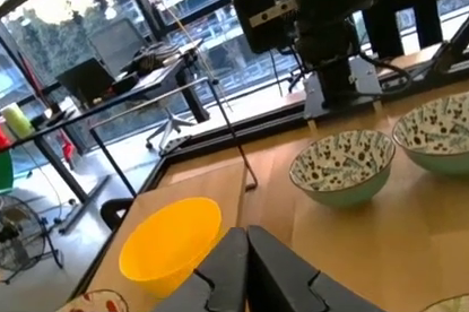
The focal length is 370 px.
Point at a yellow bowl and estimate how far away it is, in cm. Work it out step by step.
Position in the image: (172, 240)
Endpoints: (136, 282), (208, 199)
Span in the image = √((208 − 136)² + (282 − 199)²) = 110 px
True span ≈ 11.8 cm
Distance from the camera = focal length × true span / span in the image = 370 × 11.8 / 110 = 39.7 cm
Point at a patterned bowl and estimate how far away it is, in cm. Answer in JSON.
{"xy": [456, 133], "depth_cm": 43.9}
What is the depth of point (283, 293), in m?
0.067
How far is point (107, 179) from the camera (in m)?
3.357
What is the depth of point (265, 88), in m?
3.193
